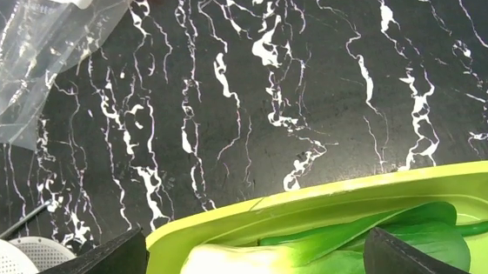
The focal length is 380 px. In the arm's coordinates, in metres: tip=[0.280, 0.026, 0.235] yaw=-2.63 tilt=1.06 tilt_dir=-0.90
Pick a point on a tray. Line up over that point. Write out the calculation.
Tray: pixel (411, 177)
Spot straight below the gripper: (309, 242)
Offset right in the picture ≈ 0.079 m
Offset up in the picture ≈ 0.044 m
Picture right, in the arm's axes = (cos(yaw), sin(yaw)) = (cos(-2.63), sin(-2.63)) = (-0.872, -0.490)
Picture up, in the arm's axes = (-sin(yaw), cos(yaw)) = (0.490, -0.872)
Move = offset right × picture right + offset up × picture up = 0.079 × (-0.872, -0.490) + 0.044 × (0.490, -0.872) = (-0.047, -0.077) m
Goal = tip + move = (0.280, 0.026) + (-0.047, -0.077) = (0.233, -0.051) m
Length of the move = √((-0.047)² + (-0.077)²) = 0.090 m
Lined up to begin with (within 0.02 m)? 0.090 ≥ 0.02, so no
